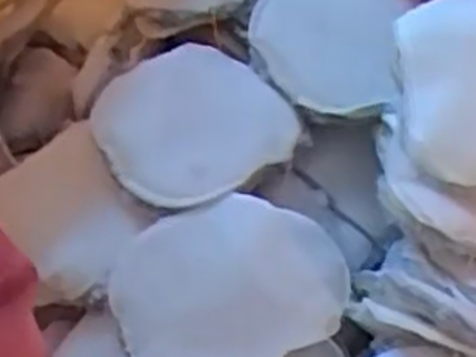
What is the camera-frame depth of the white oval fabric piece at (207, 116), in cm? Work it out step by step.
Opposite edges: (122, 186), (281, 94)
Physical span parallel to the image plane ≈ 15.1 cm
Span in pixels = √((281 - 122)² + (186 - 94)²) = 184 px
Focal length ≈ 950 px
Depth = focal length × physical span / span in pixels = 950 × 15.1 / 184 = 78.0 cm
